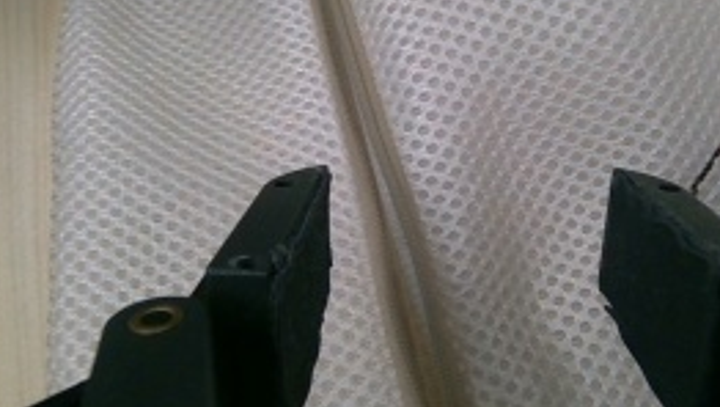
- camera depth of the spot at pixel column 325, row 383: 5.8in
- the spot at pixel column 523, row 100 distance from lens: 6.0in
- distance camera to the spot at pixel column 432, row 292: 5.8in
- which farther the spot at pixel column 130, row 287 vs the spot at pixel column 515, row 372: the spot at pixel column 130, row 287
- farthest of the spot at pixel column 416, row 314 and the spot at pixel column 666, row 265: the spot at pixel column 416, row 314
